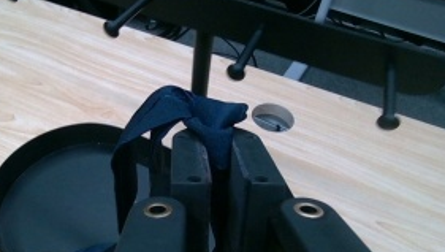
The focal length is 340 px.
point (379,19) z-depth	58.5 inches
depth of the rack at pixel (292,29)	7.1 inches
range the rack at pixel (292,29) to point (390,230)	9.2 inches
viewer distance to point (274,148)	14.9 inches
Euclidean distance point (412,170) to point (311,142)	4.1 inches
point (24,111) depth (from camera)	14.6 inches
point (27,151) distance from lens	12.0 inches
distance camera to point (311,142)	15.4 inches
